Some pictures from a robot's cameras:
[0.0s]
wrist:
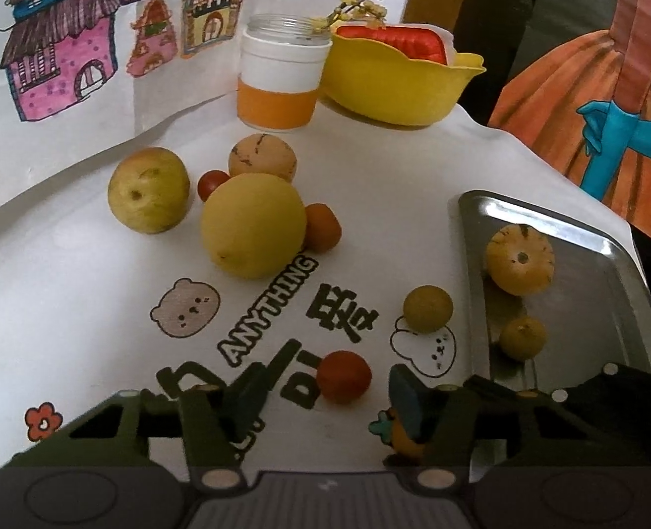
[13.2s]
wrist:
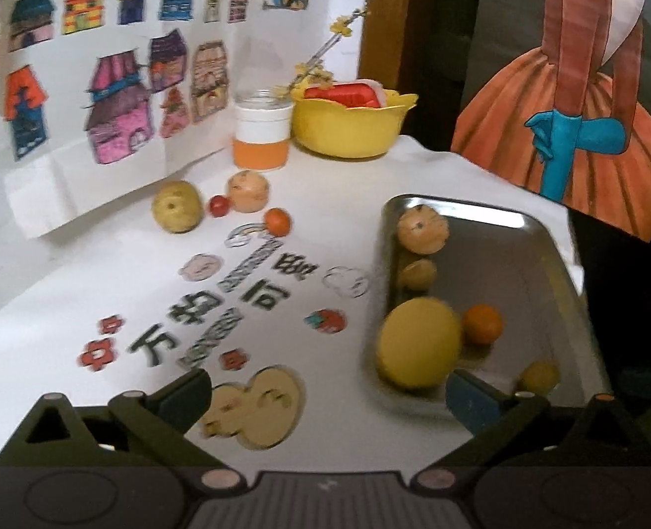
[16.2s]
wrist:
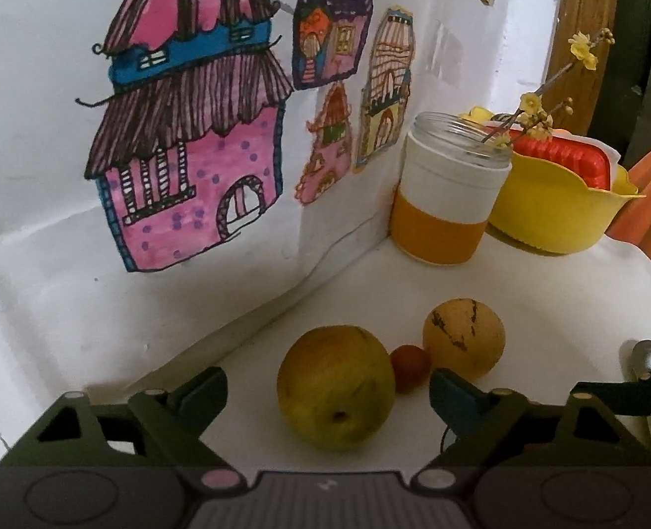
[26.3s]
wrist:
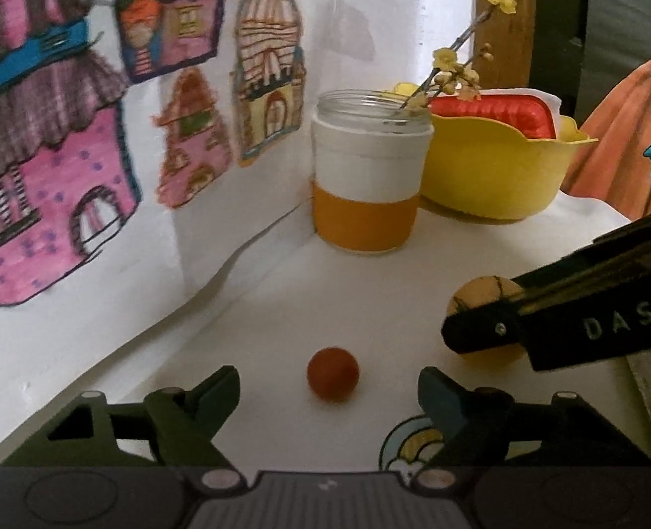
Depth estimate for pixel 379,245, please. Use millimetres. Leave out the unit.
261

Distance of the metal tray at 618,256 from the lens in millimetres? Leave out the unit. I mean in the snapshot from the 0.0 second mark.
286

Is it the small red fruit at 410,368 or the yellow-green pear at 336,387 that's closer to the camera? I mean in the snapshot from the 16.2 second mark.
yellow-green pear

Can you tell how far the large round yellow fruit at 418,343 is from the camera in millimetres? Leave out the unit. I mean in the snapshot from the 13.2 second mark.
216

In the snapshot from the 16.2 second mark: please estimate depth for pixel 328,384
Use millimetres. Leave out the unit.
132

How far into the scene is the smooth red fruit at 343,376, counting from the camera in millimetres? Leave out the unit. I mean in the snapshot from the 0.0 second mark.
158

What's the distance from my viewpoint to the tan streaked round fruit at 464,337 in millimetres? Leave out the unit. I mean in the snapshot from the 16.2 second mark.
174

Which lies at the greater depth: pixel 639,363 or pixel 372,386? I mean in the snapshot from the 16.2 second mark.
pixel 639,363

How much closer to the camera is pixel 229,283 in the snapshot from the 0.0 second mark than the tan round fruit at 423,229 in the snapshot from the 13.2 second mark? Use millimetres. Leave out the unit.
144

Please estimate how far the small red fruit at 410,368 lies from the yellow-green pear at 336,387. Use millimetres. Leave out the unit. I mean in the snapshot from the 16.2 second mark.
65

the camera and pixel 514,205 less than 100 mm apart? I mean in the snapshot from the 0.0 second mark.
No

